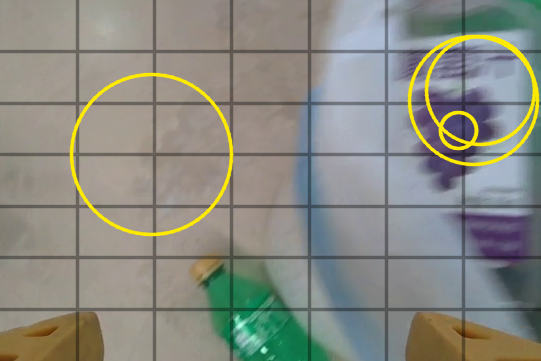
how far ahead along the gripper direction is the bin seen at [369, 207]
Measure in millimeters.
roughly 45 mm
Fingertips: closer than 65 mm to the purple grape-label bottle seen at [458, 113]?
no
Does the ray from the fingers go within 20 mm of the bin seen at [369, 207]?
no
